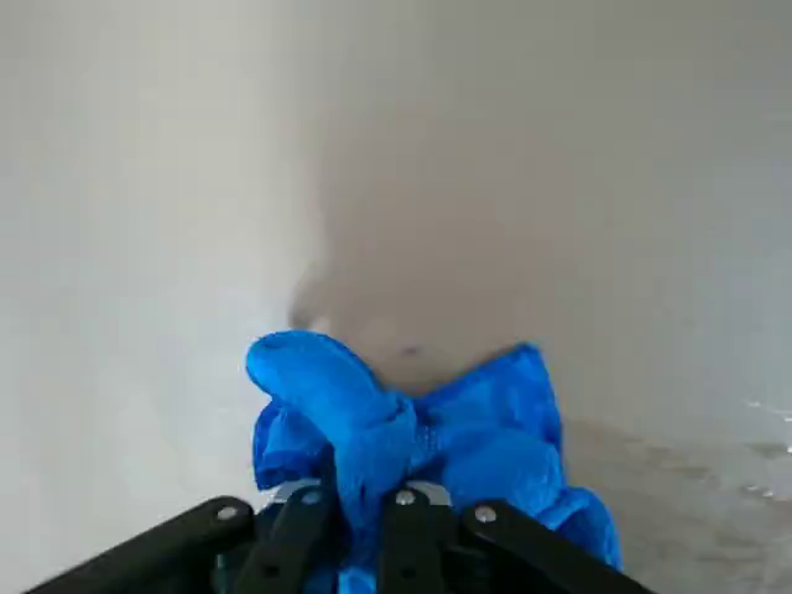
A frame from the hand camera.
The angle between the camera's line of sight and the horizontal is 76°.
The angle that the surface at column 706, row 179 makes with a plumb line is 90°.
